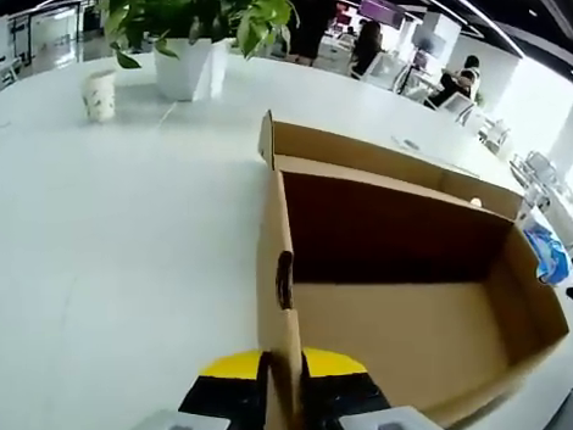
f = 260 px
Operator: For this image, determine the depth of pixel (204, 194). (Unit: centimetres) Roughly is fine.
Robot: 26 centimetres
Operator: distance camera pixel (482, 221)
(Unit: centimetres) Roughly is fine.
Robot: 21 centimetres
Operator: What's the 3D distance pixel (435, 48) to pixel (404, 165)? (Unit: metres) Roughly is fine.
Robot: 4.10 metres
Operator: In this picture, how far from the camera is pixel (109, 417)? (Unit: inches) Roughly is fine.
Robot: 4 inches
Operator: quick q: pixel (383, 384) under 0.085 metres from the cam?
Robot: no
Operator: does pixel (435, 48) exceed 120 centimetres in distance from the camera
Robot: yes
